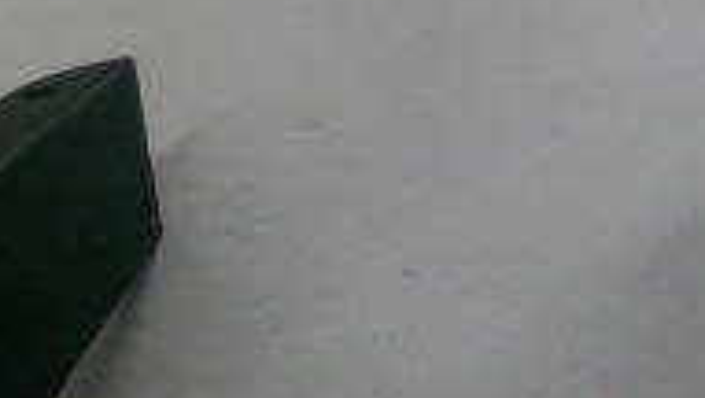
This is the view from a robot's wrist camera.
> How far away from the viewer does the point at (610, 362) sit? [centimeters] Reply in plain English.
Roughly 9.1 centimeters.
> i need the depth for the point at (190, 322)
[centimeters] Reply in plain English.
It's roughly 9.9 centimeters from the lens.
> What's the spatial distance between the point at (190, 322) and the point at (204, 326)? [centimeters] Reply in plain English.
Approximately 0.2 centimeters.
> For this photo, is the point at (60, 79) or the point at (311, 46) closer to the camera? Reply in plain English.
The point at (60, 79) is nearer the lens.
> Find the distance between the point at (23, 53) and the camera. [centimeters] Reply in plain English.
Its depth is about 11.3 centimeters.
> What's the distance to the point at (514, 79) from the camera position? [centimeters] Reply in plain English.
Approximately 10.4 centimeters.
